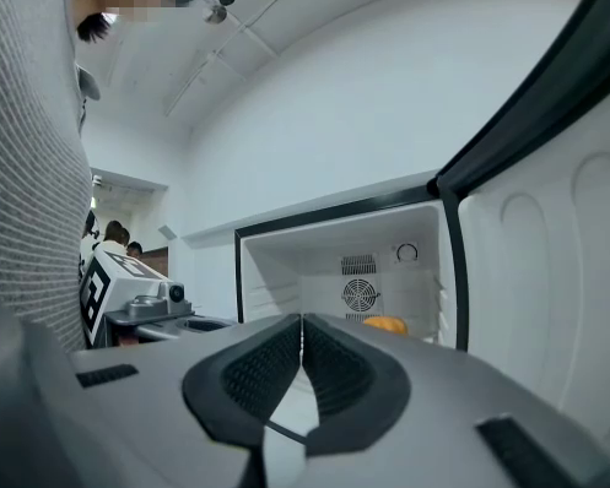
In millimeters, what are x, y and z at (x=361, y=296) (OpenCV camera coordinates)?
(140, 131, 448)

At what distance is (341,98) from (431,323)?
1.232 m

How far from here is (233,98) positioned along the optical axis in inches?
64.63

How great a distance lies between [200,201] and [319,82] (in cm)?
162.3

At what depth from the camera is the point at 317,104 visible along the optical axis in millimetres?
1047

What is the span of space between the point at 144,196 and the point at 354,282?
5153mm

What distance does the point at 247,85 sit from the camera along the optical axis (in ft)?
4.986

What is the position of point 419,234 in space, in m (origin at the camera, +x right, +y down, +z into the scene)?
(0.253, -0.017, 0.376)

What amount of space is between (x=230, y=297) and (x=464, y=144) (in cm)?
193.4

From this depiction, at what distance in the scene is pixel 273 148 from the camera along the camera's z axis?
1245 mm

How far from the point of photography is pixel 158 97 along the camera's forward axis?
1669mm

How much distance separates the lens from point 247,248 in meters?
0.402

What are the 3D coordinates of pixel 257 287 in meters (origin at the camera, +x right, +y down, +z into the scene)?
(-0.108, 0.100, 0.413)

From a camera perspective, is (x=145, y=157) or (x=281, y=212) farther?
(x=145, y=157)

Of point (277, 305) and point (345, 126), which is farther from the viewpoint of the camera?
point (345, 126)

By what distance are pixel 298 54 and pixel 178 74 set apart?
1.550 metres

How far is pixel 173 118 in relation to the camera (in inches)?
77.51

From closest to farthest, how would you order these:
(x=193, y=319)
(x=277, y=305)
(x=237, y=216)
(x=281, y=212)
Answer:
(x=193, y=319) → (x=277, y=305) → (x=281, y=212) → (x=237, y=216)

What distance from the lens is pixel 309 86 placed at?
3.538 feet

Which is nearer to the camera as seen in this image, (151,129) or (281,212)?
(281,212)

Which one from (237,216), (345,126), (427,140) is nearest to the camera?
(427,140)

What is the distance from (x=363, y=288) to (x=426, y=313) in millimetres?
156

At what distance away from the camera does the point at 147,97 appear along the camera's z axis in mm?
1609
